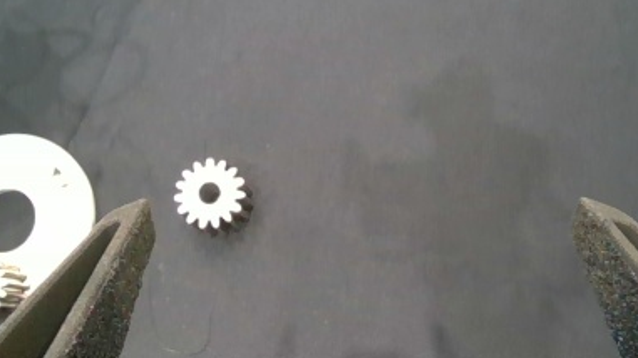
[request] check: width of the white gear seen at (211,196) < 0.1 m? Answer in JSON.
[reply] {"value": true}
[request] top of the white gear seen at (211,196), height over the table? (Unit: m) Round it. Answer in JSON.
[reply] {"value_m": 0.03}
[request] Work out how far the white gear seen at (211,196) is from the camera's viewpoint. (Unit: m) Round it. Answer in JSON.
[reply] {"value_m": 0.39}
